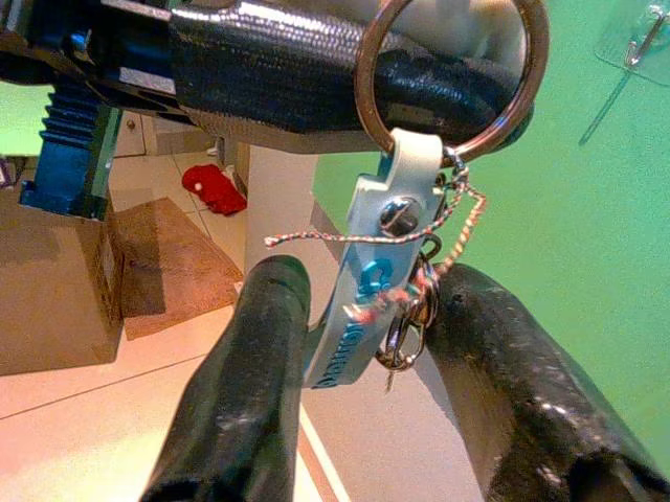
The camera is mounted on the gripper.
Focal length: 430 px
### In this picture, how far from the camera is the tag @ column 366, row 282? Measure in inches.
approx. 3.5 in

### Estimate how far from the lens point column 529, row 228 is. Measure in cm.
approx. 30.5 cm

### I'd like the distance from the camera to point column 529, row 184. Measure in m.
approx. 0.300 m

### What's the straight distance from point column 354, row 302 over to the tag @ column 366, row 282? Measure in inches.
approx. 0.2 in

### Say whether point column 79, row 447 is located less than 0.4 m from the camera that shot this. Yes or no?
no

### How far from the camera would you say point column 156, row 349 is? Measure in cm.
approx. 94.6 cm

